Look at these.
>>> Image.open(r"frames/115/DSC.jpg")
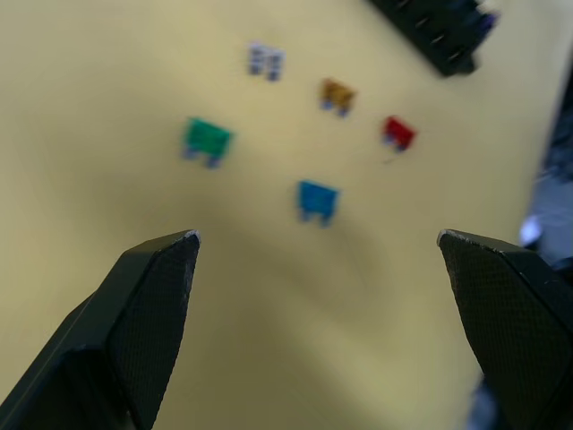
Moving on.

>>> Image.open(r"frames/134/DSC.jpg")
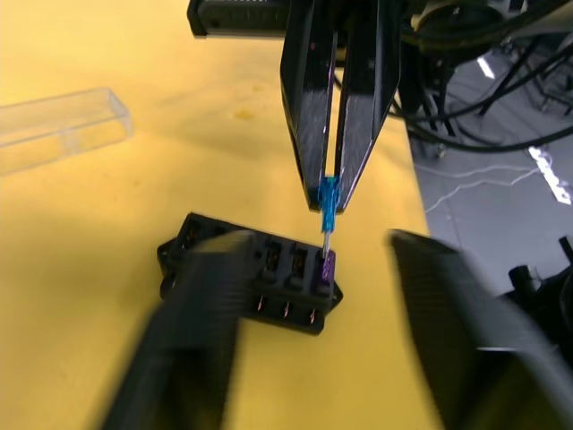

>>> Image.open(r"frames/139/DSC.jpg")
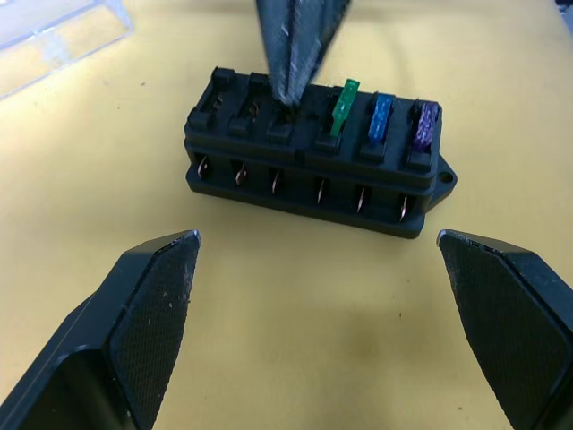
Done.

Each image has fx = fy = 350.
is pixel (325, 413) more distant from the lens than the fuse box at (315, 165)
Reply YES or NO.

NO

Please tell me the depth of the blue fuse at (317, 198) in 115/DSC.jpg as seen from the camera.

Around 16.4 cm

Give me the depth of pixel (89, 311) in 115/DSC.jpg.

Around 6.1 cm

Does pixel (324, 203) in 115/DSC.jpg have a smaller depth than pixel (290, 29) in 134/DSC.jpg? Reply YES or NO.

NO

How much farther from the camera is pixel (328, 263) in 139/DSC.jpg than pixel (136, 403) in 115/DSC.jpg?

7.2 cm

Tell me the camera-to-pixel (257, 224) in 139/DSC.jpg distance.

Around 14.7 cm

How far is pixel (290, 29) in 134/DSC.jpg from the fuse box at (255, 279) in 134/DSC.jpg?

Around 11.7 cm

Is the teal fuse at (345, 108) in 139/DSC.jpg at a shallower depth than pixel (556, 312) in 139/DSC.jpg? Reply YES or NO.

NO

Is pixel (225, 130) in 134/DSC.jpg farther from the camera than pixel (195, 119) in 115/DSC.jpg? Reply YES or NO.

YES

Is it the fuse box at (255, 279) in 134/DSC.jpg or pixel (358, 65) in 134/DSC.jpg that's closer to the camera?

Pixel (358, 65) in 134/DSC.jpg

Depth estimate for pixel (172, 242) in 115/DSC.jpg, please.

Around 8.3 cm

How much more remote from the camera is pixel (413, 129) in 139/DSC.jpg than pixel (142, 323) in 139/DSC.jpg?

Around 6.0 cm

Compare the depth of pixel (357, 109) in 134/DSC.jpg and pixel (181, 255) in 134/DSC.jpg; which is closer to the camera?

Pixel (357, 109) in 134/DSC.jpg

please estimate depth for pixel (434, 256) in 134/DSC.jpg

Around 7.5 cm

